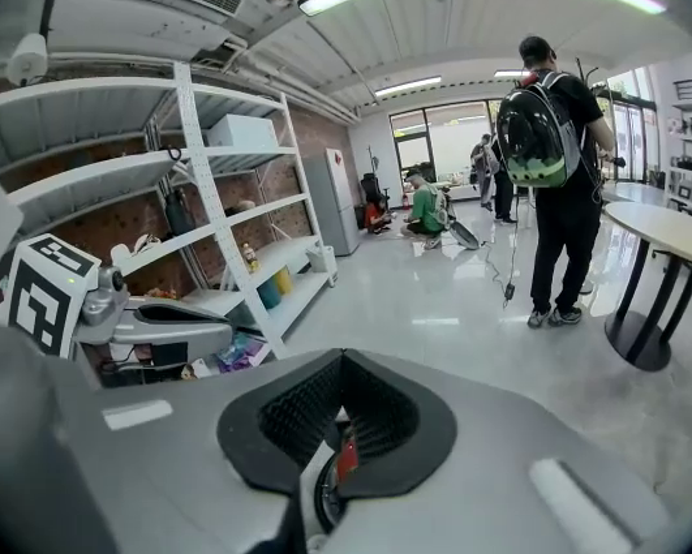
Question: Estimate depth: the surface at <452, 103>. (in m) Answer in a sentence.
Answer: The surface at <452, 103> is at a depth of 3.17 metres.

Question: What is the depth value of the surface at <507, 351>? (in m) Answer in a sentence.
Answer: The range from the camera to the surface at <507, 351> is 0.91 metres.

Question: Tell me how far into the scene the surface at <501, 179> sits, measured from the camera. (in m) Answer in a sentence.
Answer: The camera's distance to the surface at <501, 179> comes out to 2.19 metres.

Question: Is the surface at <404, 91> more remote from the camera than the surface at <314, 291>? True or false?
Answer: true

